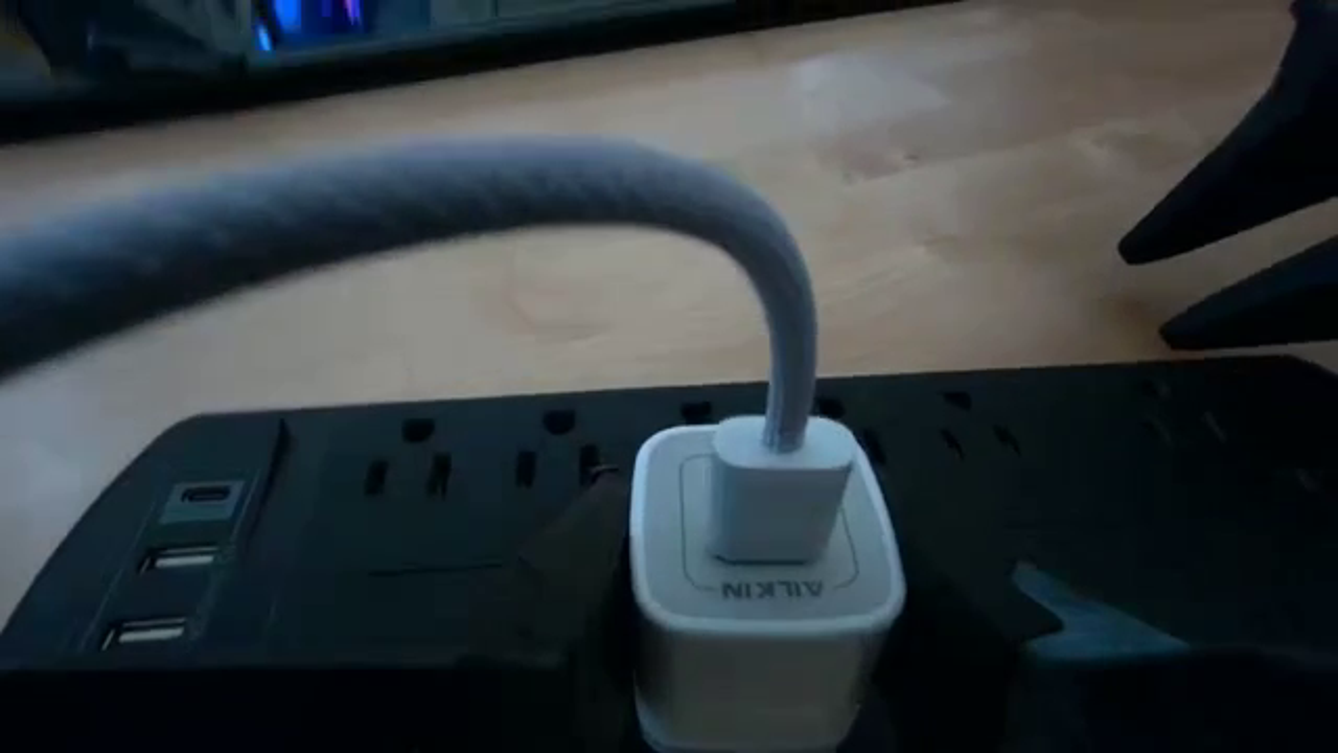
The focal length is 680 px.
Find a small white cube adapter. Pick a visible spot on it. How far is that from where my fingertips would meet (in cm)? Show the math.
Where the fingertips would meet: at (736, 501), depth: about 11.0 cm
Small white cube adapter: at (764, 624), depth: about 7.4 cm
Ahead = object depth - fingertip depth = 7.4 - 11.0 = -3.6 cm
Right of the fingertips: about 0.0 cm
Down from the fingertips: about 0.7 cm
Straight-line distance = sqrt(ahead^2 + right^2 + down^2) = sqrt((-3.6)^2 + 0.0^2 + 0.7^2) = 3.7 cm
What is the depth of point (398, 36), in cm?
31.2
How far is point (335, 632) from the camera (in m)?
0.112
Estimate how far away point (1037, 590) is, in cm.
6.6
